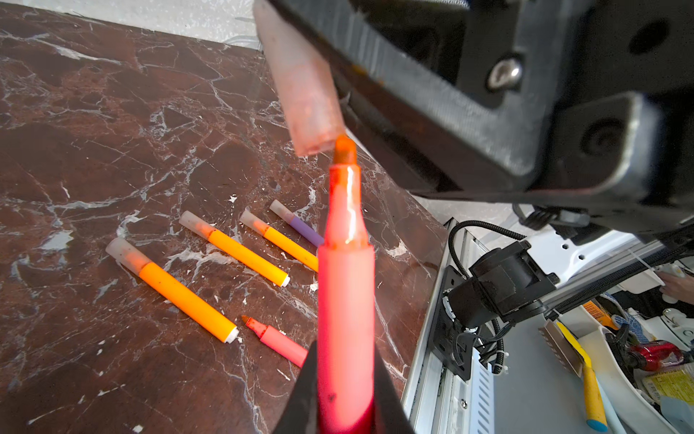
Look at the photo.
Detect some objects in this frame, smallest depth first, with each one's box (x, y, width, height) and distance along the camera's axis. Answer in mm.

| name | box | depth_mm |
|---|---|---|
| orange highlighter | [106, 237, 133, 106] | 213 |
| orange highlighter | [241, 315, 67, 52] | 236 |
| orange highlighter | [179, 211, 111, 76] | 269 |
| orange highlighter | [240, 209, 78, 63] | 308 |
| purple highlighter | [270, 200, 54, 47] | 346 |
| yellow handled brush | [556, 321, 52, 111] | 412 |

